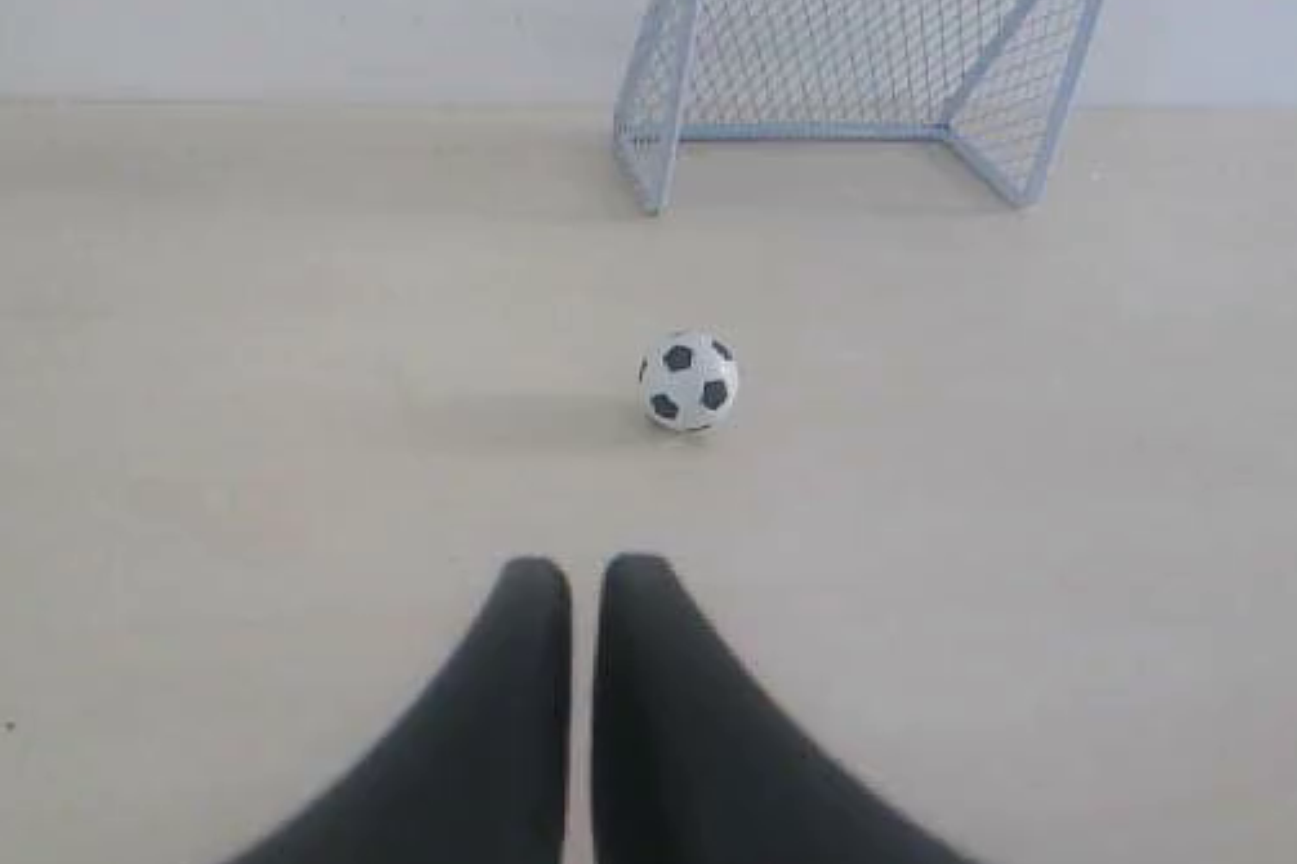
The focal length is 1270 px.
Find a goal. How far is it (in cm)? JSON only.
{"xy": [865, 60], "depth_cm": 68.3}
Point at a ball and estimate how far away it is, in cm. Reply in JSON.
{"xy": [689, 382], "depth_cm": 43.2}
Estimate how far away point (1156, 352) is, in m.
0.533
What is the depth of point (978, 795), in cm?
33.2
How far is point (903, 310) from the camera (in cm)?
54.3
